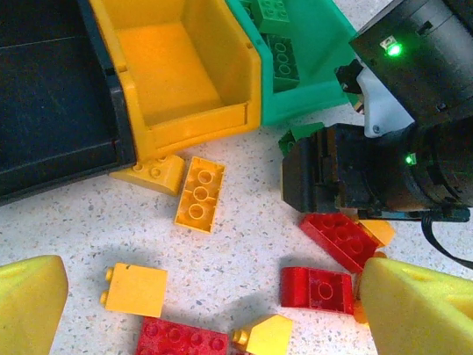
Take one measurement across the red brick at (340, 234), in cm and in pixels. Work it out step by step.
Physical size ≈ 3.8 cm
Opposite edges: (326, 252), (353, 219)
Size in the image = √((353 - 326)² + (252 - 219)²) = 43 px
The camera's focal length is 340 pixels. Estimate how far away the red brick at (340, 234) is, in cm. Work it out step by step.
Depth = focal length · physical size / size in the image = 340 · 3.8 / 43 = 30.0 cm
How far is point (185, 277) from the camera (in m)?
0.280
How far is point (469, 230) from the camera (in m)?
0.363
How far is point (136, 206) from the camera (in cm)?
29.7
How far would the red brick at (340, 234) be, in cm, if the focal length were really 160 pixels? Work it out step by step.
Depth = focal length · physical size / size in the image = 160 · 3.8 / 43 = 14.1 cm
